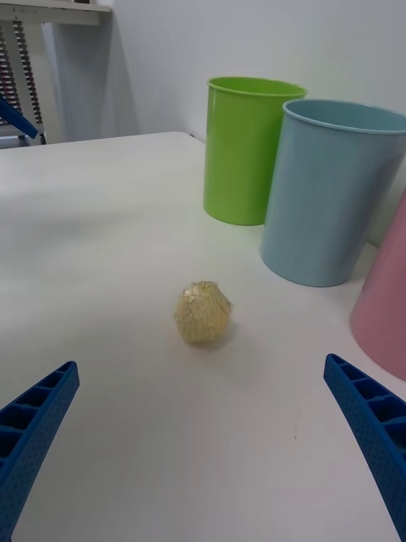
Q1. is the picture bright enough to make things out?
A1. yes, it's bright enough to see the things on the table clearly.

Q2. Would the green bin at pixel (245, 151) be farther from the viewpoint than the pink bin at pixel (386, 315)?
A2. yes

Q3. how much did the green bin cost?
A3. can't tell from a photo

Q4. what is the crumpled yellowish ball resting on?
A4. a white table

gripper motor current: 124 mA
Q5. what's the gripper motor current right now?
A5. the gripper motor current reads 124 mA.

